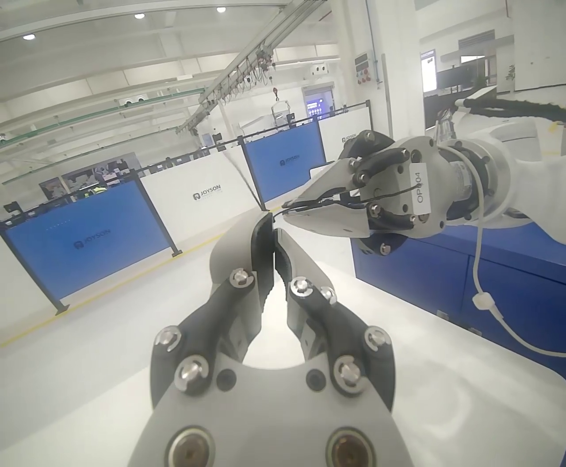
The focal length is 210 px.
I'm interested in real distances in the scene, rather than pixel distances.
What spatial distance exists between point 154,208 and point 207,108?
5266 mm

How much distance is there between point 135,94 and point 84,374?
620.1 cm

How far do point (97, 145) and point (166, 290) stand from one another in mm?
5304

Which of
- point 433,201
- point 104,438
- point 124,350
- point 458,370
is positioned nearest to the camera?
point 433,201

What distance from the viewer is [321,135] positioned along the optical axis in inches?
140.75

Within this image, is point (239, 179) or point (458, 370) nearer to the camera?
point (458, 370)

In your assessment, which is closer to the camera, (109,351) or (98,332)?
(109,351)

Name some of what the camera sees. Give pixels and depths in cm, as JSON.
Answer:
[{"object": "white label", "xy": [419, 183], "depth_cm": 17.5}]

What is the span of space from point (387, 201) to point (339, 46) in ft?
16.356

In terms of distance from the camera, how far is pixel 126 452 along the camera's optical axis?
0.336 m

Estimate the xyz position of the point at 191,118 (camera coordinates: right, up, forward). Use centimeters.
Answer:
(-255.6, 350.4, 633.5)

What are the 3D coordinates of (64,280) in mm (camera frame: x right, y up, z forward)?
(-2476, -556, 2339)

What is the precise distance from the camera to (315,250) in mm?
2034

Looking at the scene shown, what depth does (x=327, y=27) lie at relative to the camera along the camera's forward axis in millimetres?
5495

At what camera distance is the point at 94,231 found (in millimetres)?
2375

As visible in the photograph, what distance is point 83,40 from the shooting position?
3647 millimetres

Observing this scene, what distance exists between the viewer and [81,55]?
150.70 inches

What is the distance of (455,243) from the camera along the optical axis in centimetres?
39.7
